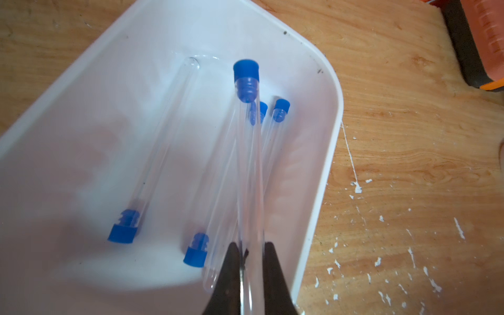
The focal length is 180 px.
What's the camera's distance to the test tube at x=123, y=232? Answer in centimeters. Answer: 12.2 centimeters
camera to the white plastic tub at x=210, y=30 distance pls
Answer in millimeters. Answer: 166 millimeters
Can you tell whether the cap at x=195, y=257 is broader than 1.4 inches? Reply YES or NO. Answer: NO
